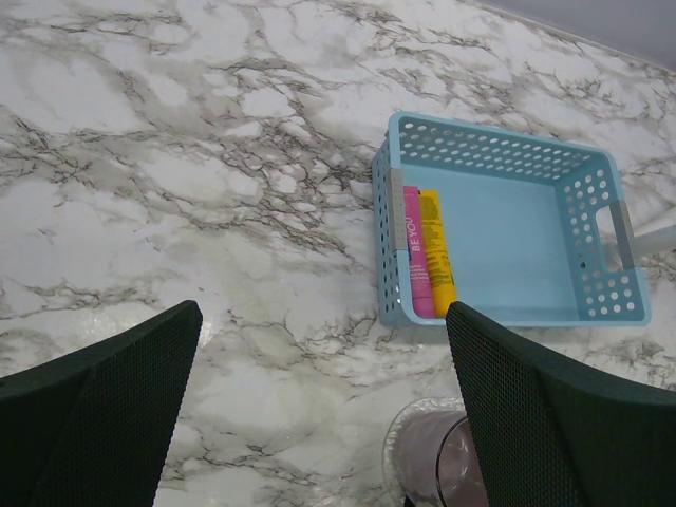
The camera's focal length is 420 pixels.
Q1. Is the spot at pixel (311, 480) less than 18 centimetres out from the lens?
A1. no

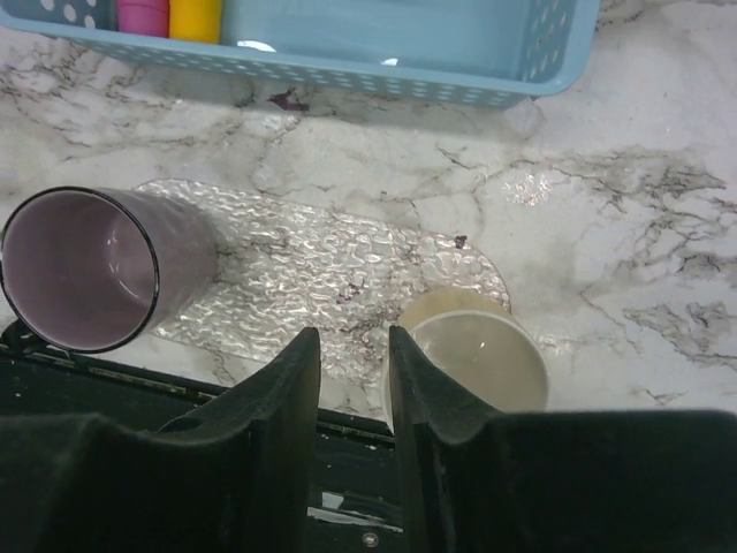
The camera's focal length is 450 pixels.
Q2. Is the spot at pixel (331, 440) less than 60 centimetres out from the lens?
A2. yes

